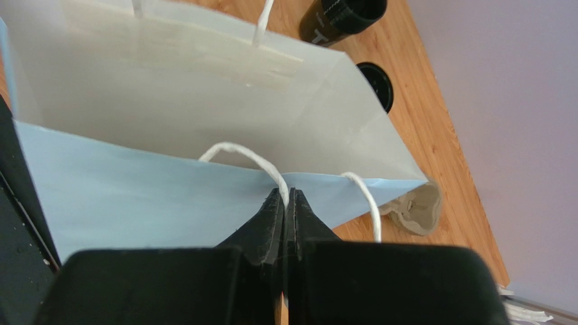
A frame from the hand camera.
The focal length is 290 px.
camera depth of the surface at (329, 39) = 45.5 centimetres
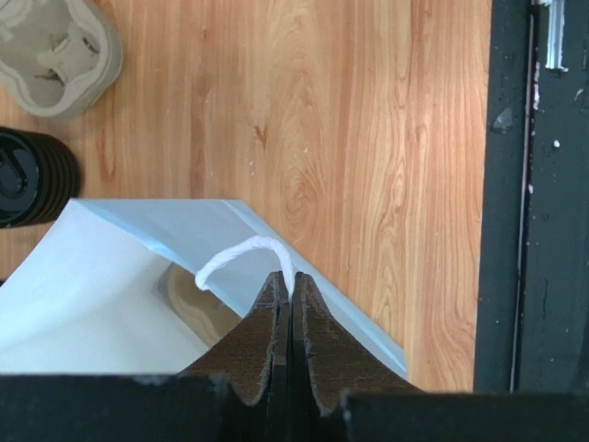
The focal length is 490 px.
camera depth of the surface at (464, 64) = 43.8 centimetres
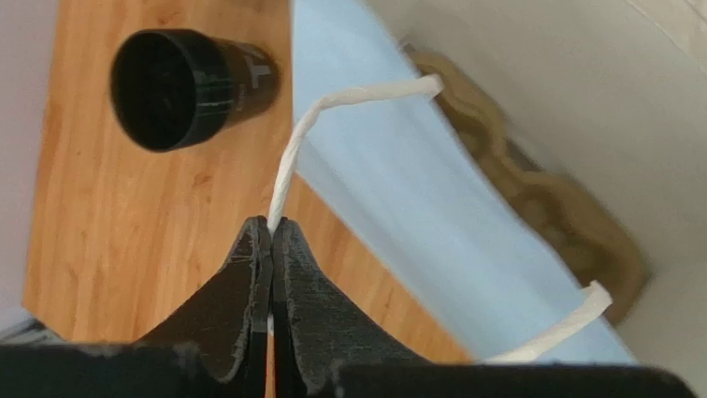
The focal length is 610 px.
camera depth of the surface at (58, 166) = 67.4 centimetres
